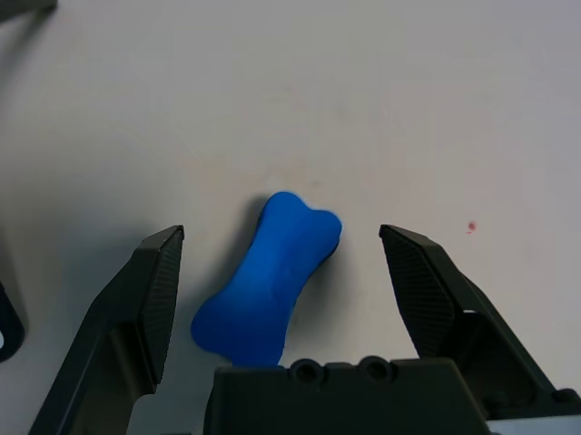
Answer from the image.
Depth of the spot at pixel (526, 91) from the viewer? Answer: about 19.5 cm
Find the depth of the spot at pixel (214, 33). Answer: about 18.3 cm
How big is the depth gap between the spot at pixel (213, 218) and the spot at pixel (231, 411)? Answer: about 11.1 cm
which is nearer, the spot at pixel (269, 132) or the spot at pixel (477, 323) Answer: the spot at pixel (477, 323)
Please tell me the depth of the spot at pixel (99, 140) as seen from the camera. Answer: about 17.2 cm
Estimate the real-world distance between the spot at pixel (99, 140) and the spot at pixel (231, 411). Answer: about 15.5 cm
